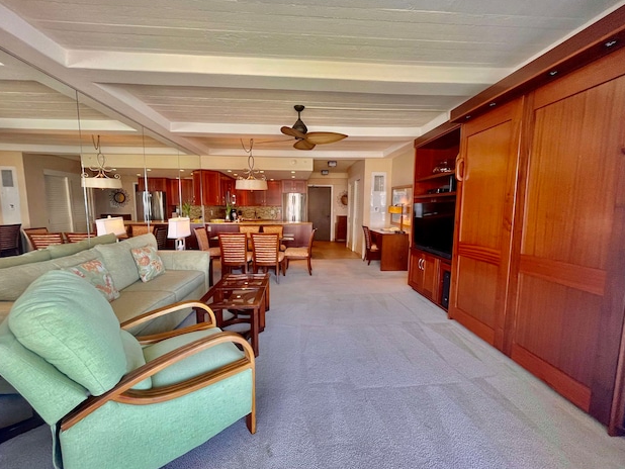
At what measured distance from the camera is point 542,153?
1890 mm

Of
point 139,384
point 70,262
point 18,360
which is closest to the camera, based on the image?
point 18,360

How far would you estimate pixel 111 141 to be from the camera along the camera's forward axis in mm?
4807

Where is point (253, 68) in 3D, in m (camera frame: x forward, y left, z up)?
(2.23, 0.53, 1.48)

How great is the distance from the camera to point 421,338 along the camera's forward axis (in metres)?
2.52

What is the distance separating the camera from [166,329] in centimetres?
240

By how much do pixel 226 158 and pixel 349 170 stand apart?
4149mm

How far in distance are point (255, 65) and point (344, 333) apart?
8.85 feet

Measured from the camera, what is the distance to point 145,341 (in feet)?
5.44

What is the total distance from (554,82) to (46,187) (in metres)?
4.89

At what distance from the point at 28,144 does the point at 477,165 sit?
4680 mm

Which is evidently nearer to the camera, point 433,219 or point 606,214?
point 606,214

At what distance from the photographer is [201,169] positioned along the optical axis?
6193mm

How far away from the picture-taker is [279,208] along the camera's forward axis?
333 inches

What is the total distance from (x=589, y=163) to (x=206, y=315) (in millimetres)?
3359

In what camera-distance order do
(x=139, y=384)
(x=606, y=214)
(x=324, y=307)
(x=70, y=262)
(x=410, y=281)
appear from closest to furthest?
(x=139, y=384) < (x=606, y=214) < (x=70, y=262) < (x=324, y=307) < (x=410, y=281)

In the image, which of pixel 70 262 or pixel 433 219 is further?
pixel 433 219

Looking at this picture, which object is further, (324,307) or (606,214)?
(324,307)

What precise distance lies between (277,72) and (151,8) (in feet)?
3.15

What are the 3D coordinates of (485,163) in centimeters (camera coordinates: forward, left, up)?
(243, -168, 69)

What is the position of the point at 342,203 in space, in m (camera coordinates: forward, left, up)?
(9.43, -1.13, 1.16)

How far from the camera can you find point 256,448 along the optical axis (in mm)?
1365

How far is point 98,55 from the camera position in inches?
83.2
